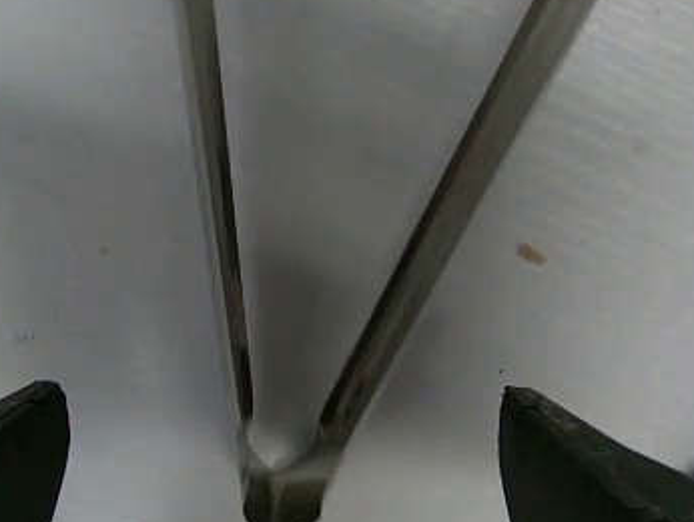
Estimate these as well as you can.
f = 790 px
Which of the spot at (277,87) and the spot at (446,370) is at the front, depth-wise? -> the spot at (277,87)
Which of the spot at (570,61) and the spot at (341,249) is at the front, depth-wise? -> the spot at (570,61)
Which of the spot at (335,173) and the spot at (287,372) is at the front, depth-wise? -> the spot at (335,173)
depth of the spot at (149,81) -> around 153 mm
